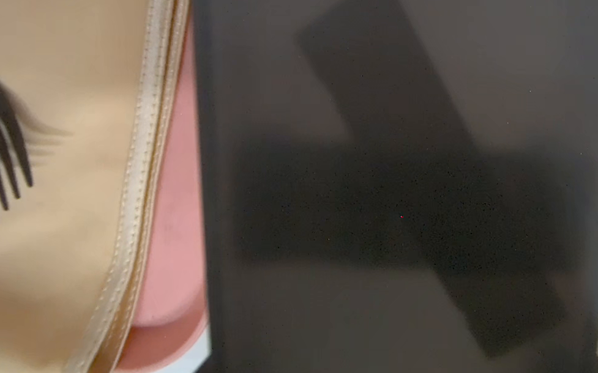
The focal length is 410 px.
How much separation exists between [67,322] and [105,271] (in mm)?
19

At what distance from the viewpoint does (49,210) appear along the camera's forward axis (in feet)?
0.61

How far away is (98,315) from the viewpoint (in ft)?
0.60

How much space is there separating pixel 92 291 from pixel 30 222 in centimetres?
3.4

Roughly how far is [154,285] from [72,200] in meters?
0.04

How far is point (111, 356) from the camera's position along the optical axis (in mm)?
184

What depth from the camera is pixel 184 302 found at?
7.54 inches

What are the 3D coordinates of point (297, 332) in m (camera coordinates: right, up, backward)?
(0.001, -0.020, -0.067)

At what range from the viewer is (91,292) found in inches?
7.36

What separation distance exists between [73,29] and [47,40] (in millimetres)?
10

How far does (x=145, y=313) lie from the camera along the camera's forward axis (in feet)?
0.64

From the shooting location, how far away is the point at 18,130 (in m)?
0.18

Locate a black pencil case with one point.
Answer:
[418,144]

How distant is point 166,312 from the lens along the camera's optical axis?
0.19m

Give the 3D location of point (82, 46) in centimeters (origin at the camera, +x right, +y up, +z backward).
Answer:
(-7.8, 5.1, -17.3)
